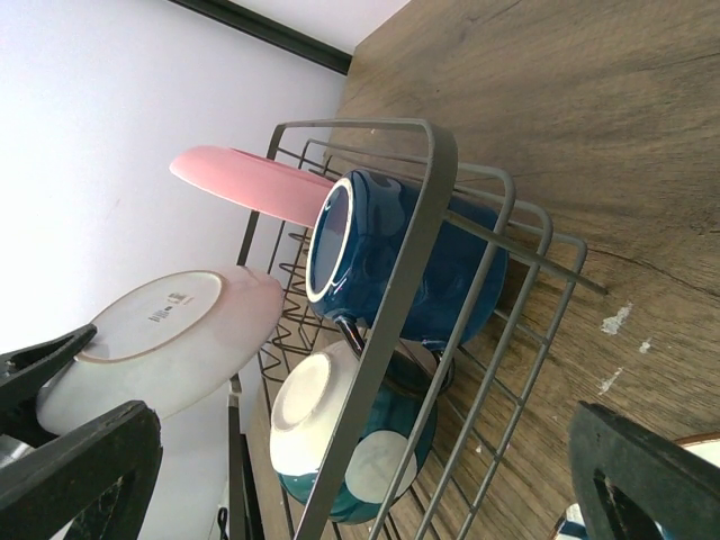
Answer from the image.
Input: Give me the position of the mug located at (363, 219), taking the gripper's closed fingertip point as the reference, in millimeters along the camera axes (x right, y down, z forward).
Output: 1, -58, 115
